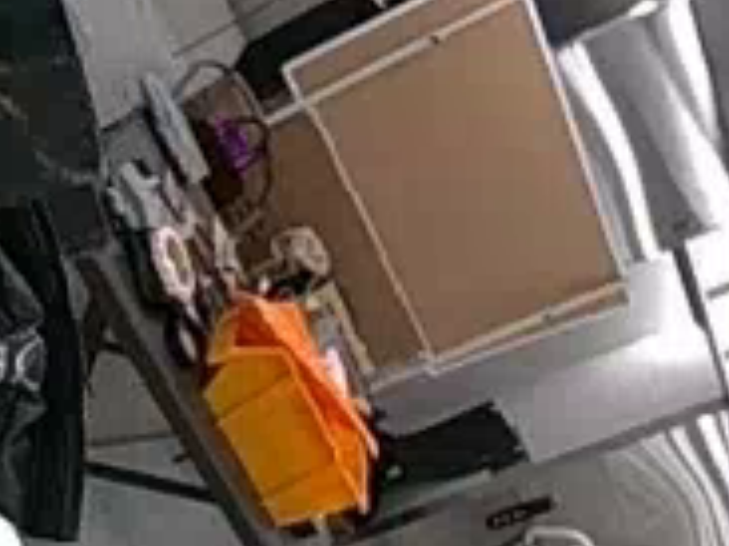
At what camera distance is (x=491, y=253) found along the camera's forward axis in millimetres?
3776

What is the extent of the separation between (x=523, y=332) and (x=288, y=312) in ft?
8.503

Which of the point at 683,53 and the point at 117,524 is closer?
the point at 117,524

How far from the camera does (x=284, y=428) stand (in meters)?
1.331

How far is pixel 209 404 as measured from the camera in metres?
1.319

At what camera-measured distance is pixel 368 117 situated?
3.578m

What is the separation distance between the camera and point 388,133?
11.823 ft

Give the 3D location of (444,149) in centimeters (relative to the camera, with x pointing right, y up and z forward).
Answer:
(30.3, 49.2, 363.7)

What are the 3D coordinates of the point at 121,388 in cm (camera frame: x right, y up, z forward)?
(-80.8, -38.3, 277.4)

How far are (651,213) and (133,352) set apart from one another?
12.005ft

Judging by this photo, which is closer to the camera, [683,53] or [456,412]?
[683,53]

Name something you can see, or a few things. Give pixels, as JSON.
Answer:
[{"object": "black pouch", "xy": [57, 408]}]

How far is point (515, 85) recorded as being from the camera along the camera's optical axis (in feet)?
11.781

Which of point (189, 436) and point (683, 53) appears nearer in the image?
point (189, 436)

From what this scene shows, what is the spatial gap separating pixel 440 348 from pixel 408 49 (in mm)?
1268

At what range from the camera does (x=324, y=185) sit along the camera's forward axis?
3.646m

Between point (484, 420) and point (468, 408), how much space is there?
0.396 feet

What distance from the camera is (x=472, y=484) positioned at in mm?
4894
